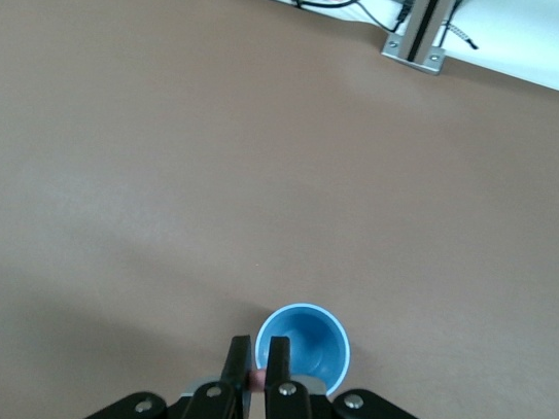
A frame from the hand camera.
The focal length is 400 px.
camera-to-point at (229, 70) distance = 54.0 centimeters.
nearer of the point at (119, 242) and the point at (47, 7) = The point at (119, 242).
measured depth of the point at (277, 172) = 49.0 centimeters.
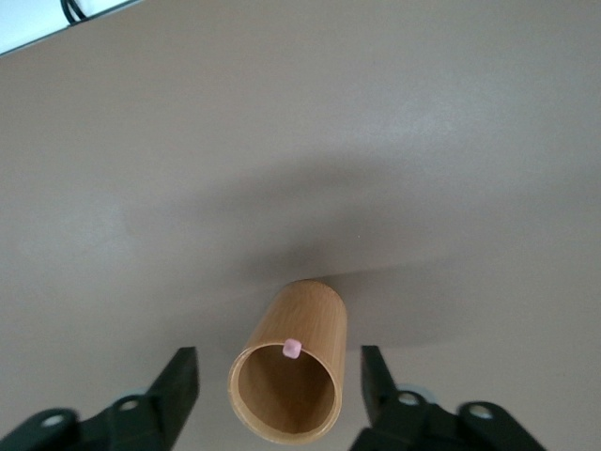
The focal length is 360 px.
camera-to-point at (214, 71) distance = 34.8 centimeters.
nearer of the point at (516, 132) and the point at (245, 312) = The point at (516, 132).
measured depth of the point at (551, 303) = 34.0 centimeters.
